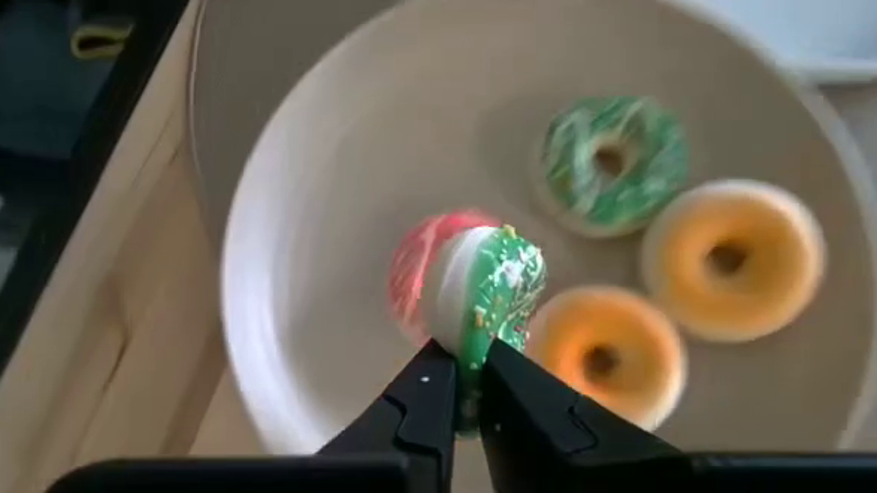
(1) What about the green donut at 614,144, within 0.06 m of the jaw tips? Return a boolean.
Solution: False
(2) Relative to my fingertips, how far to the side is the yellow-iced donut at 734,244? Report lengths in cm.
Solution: Right by 8.2 cm.
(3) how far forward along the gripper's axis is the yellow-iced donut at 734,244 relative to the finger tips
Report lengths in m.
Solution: 0.043 m.
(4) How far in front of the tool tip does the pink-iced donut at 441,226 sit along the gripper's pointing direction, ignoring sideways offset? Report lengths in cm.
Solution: 6.3 cm.
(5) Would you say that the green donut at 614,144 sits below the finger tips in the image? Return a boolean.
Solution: False.
